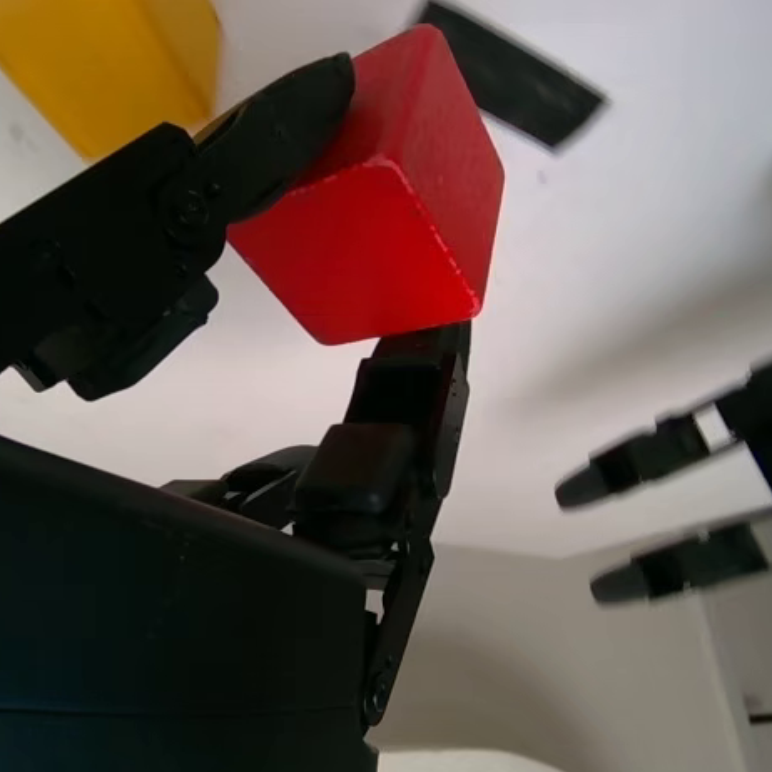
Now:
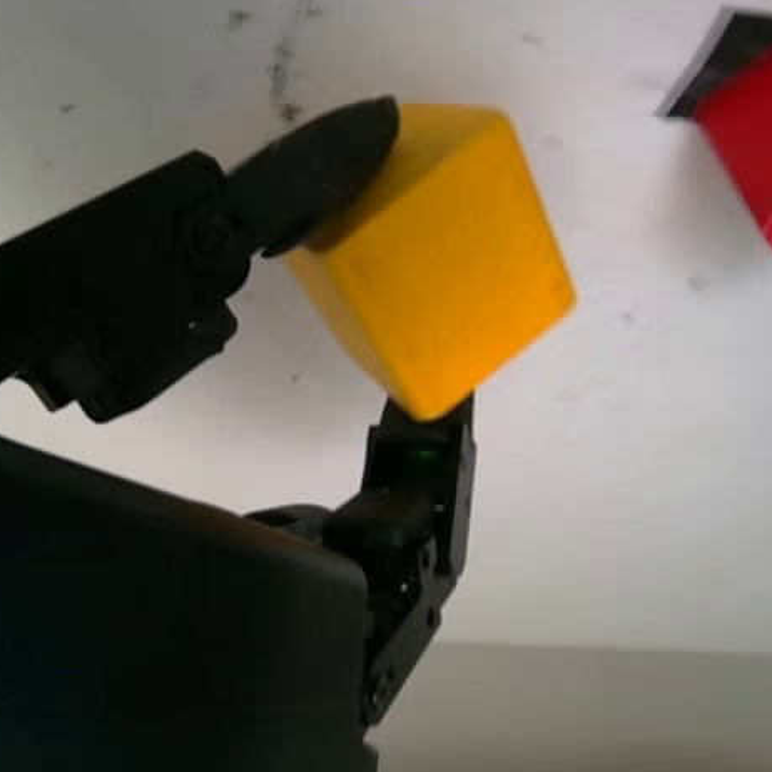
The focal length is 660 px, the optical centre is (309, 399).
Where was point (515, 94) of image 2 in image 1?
[268, 21]
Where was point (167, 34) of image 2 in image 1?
out of view
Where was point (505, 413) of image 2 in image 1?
[262, 306]
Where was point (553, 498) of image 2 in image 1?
[304, 391]
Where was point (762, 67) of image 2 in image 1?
[451, 53]
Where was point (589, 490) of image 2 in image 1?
[332, 388]
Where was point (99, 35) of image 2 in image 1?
out of view
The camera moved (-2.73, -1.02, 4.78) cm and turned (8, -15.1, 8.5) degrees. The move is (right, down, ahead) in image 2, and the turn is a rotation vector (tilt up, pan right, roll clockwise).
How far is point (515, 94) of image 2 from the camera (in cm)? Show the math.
Match in image 1: (268, 21)
Lens distortion: small
Without the rotation = (268, 21) rotated by (-8, 15.1, -8.5) degrees = (394, 130)
Parallax in x = 394 - 515 = -121 px
Pixels from centre = 394 - 309 = 85 px
Depth = (focal length · move right - pixels from centre · move ahead) / parallax = (660 · (-2.73) - 85 · 4.78) / (-121) = (-1801.8 - 406.3) / (-121) = -2208.1 / (-121) = 18.2 cm
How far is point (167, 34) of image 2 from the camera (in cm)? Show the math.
Match in image 1: out of view, so can't triangulate
Estimated depth ≈ 16.4 cm
